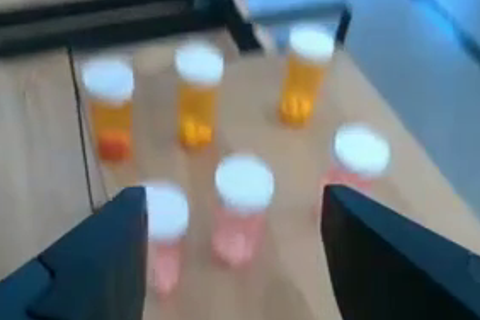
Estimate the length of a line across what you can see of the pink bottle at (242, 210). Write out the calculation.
Real size ~ 2.1 cm
Opposite edges: (216, 209), (264, 212)
Apparent size = sqrt((264 - 216)**2 + (212 - 209)**2) = 48 px
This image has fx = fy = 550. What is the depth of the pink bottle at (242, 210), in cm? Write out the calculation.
Depth = focal length * real size / apparent size = 550 * 2.1 / 48 = 24.1 cm
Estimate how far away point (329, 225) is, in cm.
10.1
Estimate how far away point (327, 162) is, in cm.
33.4
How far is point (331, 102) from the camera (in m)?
0.37
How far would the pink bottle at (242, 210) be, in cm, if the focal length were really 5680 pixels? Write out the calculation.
Depth = focal length * real size / apparent size = 5680 * 2.1 / 48 = 248.5 cm
